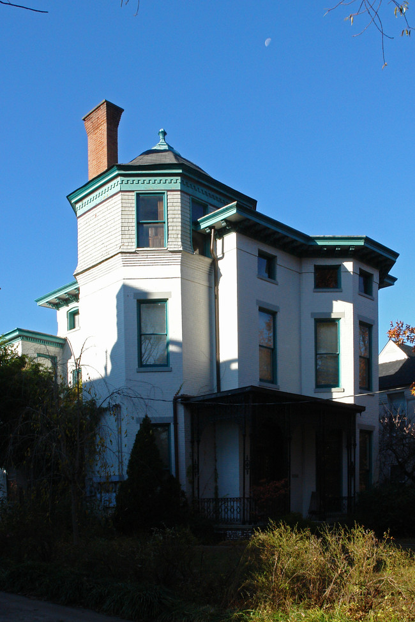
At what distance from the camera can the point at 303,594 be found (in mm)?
8305

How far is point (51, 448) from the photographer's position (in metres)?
13.6

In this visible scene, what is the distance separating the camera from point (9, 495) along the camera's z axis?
755 inches

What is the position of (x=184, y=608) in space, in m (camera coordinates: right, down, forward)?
(-0.29, 3.76, 8.24)

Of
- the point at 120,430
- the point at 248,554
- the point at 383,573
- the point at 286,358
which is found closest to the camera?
the point at 383,573

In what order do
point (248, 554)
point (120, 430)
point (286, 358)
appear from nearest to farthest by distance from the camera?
point (248, 554) < point (120, 430) < point (286, 358)

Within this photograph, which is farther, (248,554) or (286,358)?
(286,358)

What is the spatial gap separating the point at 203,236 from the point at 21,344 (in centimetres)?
899

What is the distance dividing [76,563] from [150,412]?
8.49m

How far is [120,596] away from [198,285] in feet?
39.8

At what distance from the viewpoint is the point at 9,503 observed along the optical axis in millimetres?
15656

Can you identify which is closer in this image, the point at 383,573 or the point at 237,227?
the point at 383,573

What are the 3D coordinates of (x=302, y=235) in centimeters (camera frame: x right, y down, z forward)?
(310, -249, 2138)

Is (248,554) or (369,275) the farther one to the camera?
(369,275)

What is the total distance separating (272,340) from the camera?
20.8m

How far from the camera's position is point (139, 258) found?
1970 centimetres

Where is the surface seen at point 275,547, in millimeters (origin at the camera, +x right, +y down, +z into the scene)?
(954, 3323, 9156)

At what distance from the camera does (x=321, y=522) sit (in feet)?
59.8

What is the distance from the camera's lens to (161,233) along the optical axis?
787 inches

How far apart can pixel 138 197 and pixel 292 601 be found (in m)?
14.3

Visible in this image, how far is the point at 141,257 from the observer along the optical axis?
64.6 feet

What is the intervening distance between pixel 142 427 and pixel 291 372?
5.82m

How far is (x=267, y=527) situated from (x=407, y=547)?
135 inches
